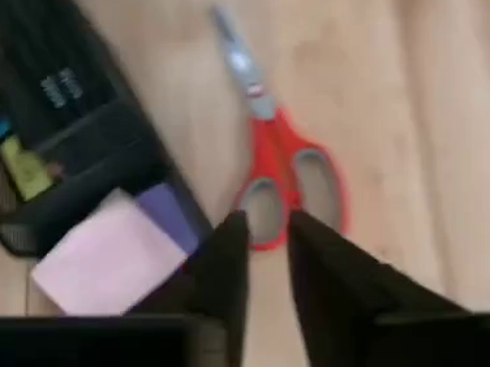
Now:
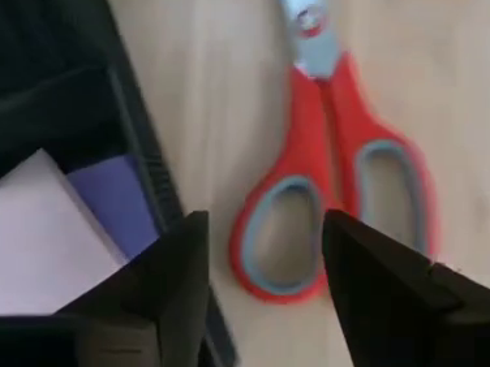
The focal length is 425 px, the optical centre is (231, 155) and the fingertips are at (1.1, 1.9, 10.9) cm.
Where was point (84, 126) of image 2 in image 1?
[137, 167]
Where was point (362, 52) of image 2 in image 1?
[289, 100]
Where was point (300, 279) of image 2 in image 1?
[270, 235]
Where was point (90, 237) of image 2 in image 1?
[151, 231]
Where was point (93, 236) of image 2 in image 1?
[153, 230]
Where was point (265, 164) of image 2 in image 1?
[243, 172]
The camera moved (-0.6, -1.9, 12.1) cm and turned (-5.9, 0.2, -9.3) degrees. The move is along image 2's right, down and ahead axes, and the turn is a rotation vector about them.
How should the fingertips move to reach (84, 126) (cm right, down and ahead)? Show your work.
Match in image 1: (137, 167)
Lens distortion: small
Corrected for the turn = (137, 167) rotated by (5.9, -0.2, 9.3) degrees = (138, 108)
Parallax in x = 138 - 84 = 54 px
Pixels from centre = 138 - 231 = -93 px
Depth = (focal length * move right - pixels from centre * move ahead) / parallax = (425 * (-0.6) - (-93) * 12.1) / 54 = (-255 - (-1125.3)) / 54 = 870.3 / 54 = 16.1 cm
Right of the camera = (x - centre x) * depth / focal length = (84 - 231) * 16.1 / 425 = -5.6 cm
Down from the camera = (y - centre y) * depth / focal length = (126 - 155) * 16.1 / 425 = -1.1 cm
Offset = (right, down, depth) - fingertips = (-5.6, -1.1, 16.1) - (1.1, 1.9, 10.9) = (-6.7, -3.0, 5.2) cm
Between the fingers? no
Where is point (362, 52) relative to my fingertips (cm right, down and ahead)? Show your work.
Match in image 1: (289, 100)
Lens distortion: small
Corrected for the turn = (289, 100) rotated by (5.9, -0.2, 9.3) degrees = (300, 65)
Parallax in x = 300 - 362 = -62 px
Pixels from centre = 300 - 231 = 69 px
Depth = (focal length * move right - pixels from centre * move ahead) / parallax = (425 * (-0.6) - 69 * 12.1) / (-62) = (-255 - 834.9) / (-62) = -1089.9 / (-62) = 17.6 cm
Right of the camera = (x - centre x) * depth / focal length = (362 - 231) * 17.6 / 425 = 5.4 cm
Down from the camera = (y - centre y) * depth / focal length = (52 - 155) * 17.6 / 425 = -4.3 cm
Offset = (right, down, depth) - fingertips = (5.4, -4.3, 17.6) - (1.1, 1.9, 10.9) = (4.3, -6.2, 6.7) cm
Between the fingers? no
